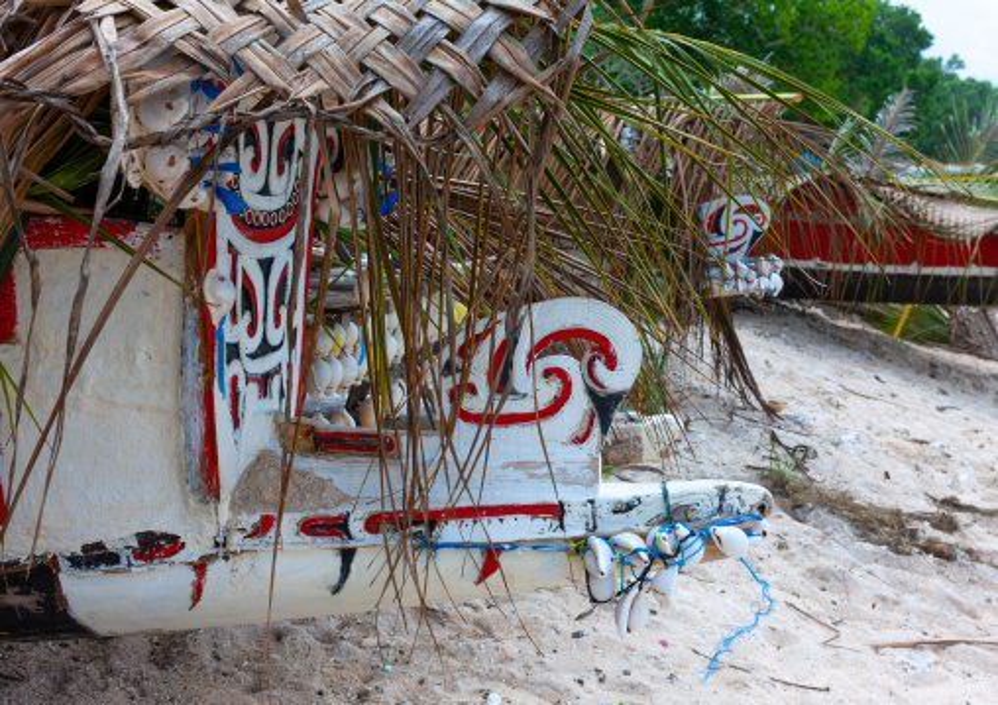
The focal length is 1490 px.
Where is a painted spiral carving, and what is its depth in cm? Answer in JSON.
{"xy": [551, 374], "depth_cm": 215.0}
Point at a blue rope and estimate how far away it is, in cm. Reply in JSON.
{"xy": [741, 629], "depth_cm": 306.2}
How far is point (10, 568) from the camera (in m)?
2.002
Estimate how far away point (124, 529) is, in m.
2.030
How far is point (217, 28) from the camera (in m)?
1.732
